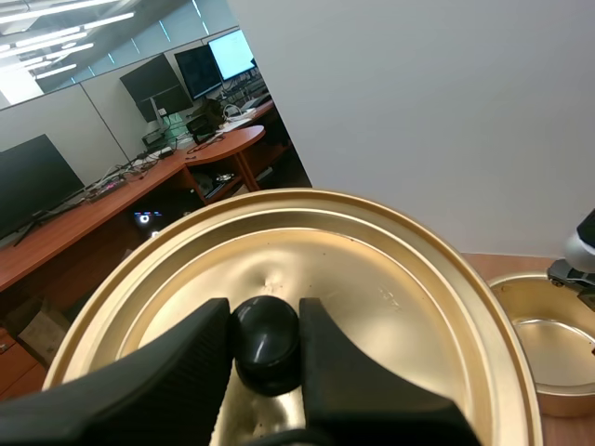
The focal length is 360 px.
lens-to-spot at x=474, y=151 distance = 49.4 cm
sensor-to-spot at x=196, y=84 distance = 270.3 cm
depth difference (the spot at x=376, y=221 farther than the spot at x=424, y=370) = 3.0 cm
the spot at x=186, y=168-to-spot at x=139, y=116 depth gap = 46.6 cm
